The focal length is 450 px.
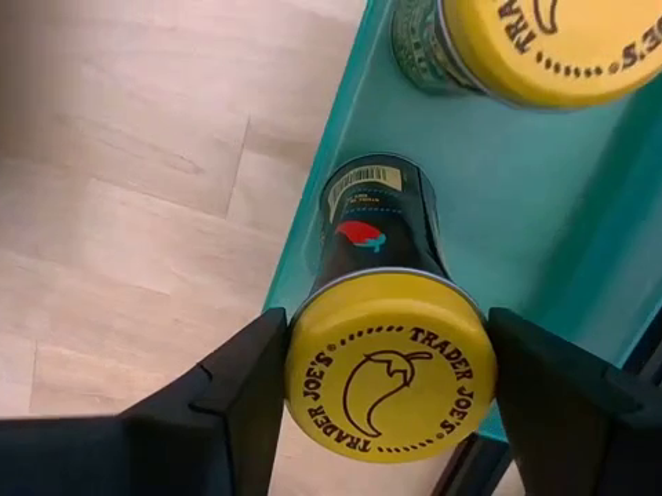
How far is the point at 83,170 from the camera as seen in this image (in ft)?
0.659

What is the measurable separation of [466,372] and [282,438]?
187 millimetres

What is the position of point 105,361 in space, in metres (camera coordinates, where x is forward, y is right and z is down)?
(0.236, -0.117, 0.059)

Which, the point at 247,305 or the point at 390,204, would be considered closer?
the point at 390,204

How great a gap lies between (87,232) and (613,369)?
0.214 meters

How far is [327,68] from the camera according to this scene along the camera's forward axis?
18.4 centimetres

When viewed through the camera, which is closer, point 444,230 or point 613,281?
point 613,281

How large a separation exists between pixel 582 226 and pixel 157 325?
0.685ft

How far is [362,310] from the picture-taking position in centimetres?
9.0

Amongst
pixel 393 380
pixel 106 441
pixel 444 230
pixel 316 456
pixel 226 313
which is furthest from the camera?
pixel 316 456

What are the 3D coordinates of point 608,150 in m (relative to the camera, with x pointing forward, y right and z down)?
(0.188, 0.121, -0.042)

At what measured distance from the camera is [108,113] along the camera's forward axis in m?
0.192

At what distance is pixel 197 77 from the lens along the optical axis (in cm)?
18.6

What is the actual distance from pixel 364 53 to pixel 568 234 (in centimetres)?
12.3

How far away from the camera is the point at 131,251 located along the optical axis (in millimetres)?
214

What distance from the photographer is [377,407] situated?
0.099 metres

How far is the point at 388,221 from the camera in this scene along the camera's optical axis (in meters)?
0.129

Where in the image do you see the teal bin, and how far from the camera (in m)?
(567, 248), 0.203 m
